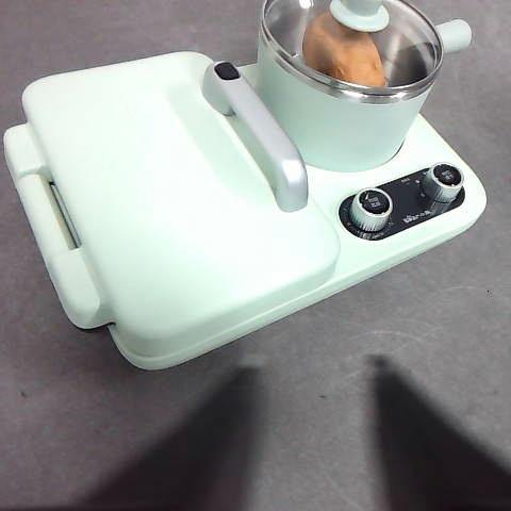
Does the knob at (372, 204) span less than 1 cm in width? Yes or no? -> no
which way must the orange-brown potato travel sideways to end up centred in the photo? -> left
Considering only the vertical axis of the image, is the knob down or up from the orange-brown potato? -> down
